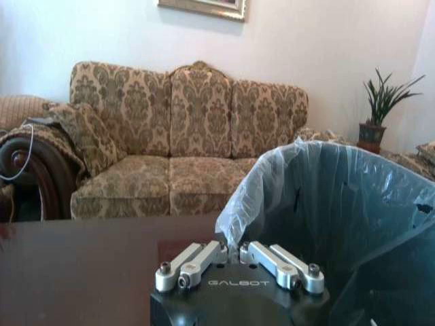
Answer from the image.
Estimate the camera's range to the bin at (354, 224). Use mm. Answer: It's 290 millimetres away.
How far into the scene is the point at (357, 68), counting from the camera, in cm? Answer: It's roughly 254.8 centimetres from the lens.
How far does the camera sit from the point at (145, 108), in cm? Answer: Around 179.6 centimetres.
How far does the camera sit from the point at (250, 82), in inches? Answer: Approximately 80.0 inches.
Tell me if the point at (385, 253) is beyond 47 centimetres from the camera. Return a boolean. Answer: false
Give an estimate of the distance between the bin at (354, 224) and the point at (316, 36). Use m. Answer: The distance is about 2.481 metres.
